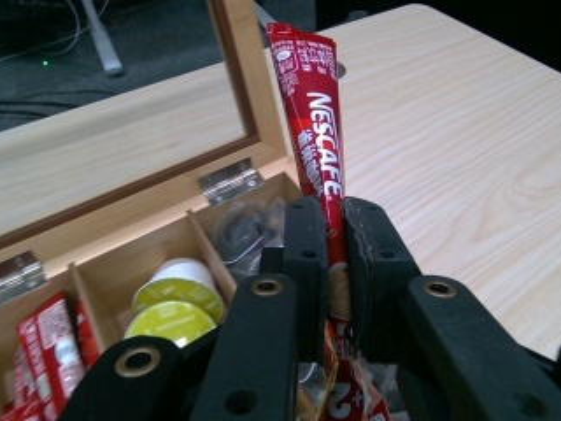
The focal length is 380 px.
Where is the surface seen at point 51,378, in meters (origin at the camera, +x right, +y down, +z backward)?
(-0.108, 0.079, -0.184)

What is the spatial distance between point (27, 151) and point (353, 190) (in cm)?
32.3

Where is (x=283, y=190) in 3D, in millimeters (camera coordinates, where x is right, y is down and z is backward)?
(2, -14, -262)

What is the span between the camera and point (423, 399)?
6.7cm

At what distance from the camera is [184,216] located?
0.773 feet

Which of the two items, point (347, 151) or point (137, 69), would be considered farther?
point (137, 69)

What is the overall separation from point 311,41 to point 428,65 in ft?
1.360

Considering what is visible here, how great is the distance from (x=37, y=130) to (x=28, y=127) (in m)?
0.014

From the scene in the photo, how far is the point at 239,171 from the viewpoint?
0.255m

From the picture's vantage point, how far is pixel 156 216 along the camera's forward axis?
0.235 metres

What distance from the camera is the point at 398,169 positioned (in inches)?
14.24

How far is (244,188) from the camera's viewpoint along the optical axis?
251 mm

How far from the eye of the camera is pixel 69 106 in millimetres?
1528

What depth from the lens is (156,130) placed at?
1.334 feet

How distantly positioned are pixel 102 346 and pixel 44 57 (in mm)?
2011

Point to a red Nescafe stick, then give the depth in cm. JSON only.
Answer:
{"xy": [311, 123], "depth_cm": 11.6}

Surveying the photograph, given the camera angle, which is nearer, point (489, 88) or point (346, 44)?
point (489, 88)

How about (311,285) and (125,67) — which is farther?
(125,67)
